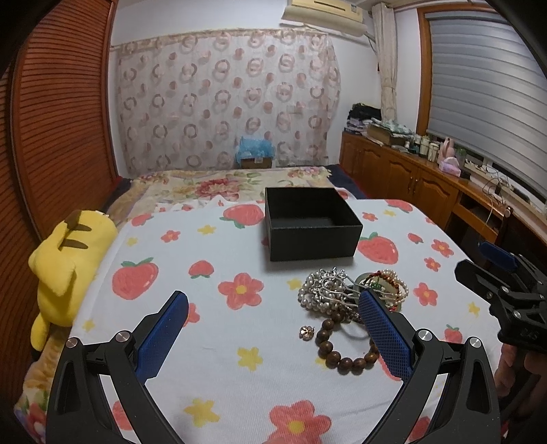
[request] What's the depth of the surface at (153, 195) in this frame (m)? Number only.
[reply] 1.02
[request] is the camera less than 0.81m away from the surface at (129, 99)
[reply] No
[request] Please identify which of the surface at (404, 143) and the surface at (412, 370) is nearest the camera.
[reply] surface at (412, 370)
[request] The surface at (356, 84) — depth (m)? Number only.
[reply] 1.77
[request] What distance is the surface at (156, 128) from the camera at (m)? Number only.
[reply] 1.67
